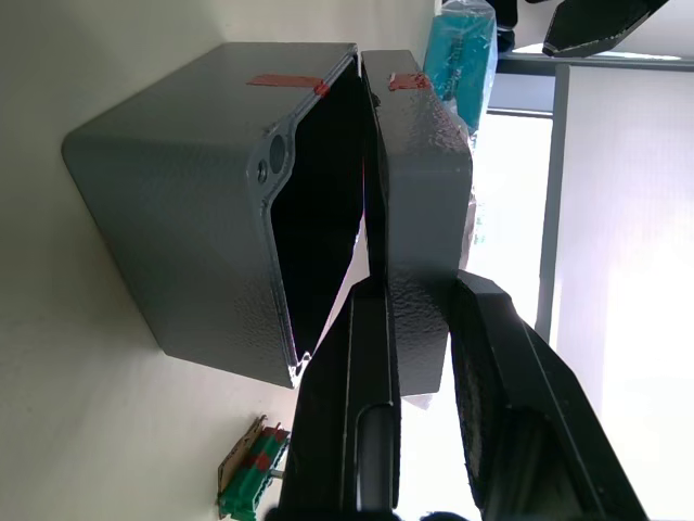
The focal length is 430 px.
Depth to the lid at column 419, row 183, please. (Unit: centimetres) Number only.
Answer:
8
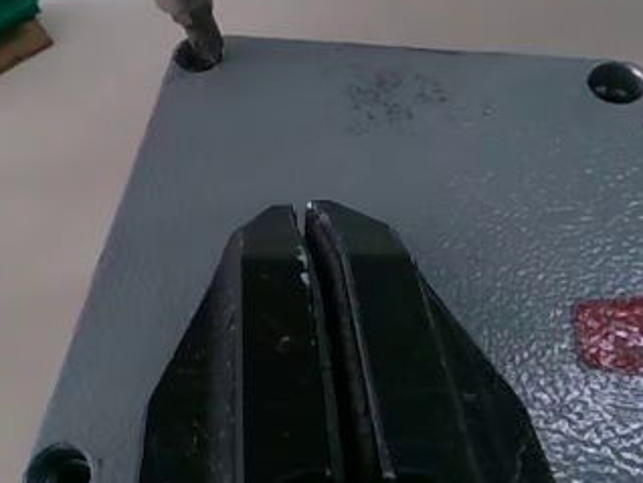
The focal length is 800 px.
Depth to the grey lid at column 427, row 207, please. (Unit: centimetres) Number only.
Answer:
11
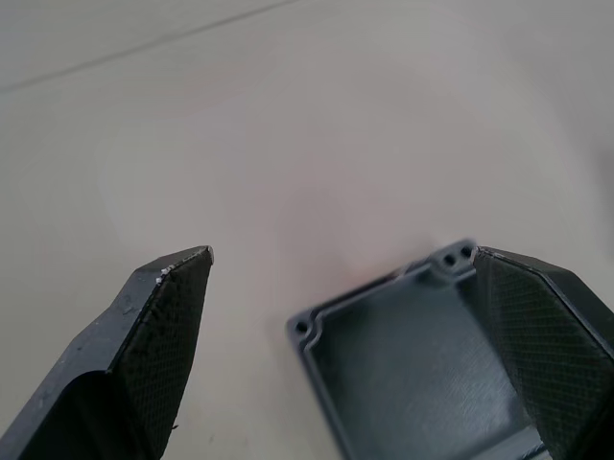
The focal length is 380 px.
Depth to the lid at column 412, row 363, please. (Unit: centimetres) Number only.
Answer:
14
